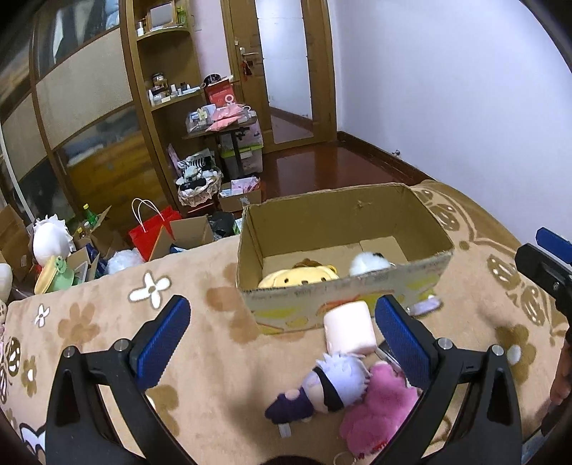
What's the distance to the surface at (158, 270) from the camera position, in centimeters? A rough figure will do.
Estimated at 37 centimeters.
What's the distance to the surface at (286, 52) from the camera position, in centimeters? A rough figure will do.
Estimated at 139 centimeters.
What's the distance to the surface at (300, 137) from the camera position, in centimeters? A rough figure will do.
Estimated at 197 centimeters.
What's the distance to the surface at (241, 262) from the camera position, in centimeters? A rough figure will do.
Estimated at 23 centimeters.
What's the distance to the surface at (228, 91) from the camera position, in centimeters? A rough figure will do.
Estimated at 130 centimeters.
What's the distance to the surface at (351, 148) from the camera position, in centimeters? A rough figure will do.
Estimated at 191 centimeters.
